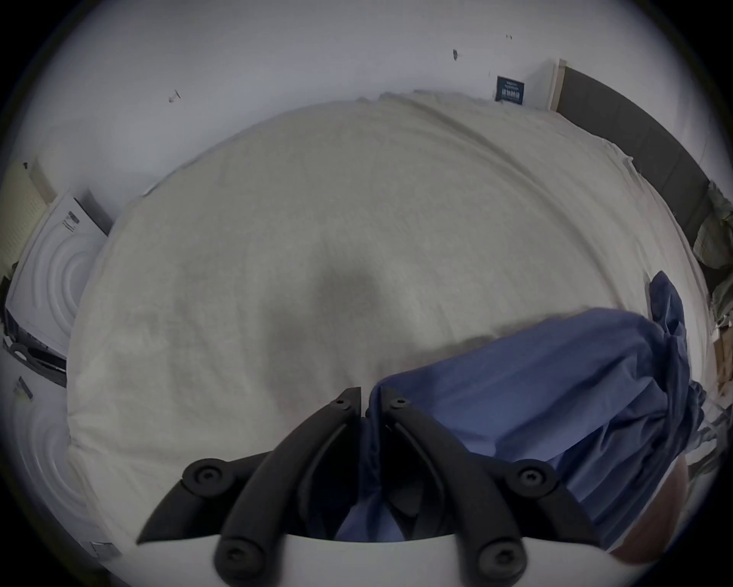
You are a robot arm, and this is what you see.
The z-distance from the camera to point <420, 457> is 54 mm.
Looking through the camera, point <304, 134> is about 351 mm away.
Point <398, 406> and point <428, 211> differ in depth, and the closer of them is point <398, 406>.
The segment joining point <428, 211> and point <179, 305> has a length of 283 mm.
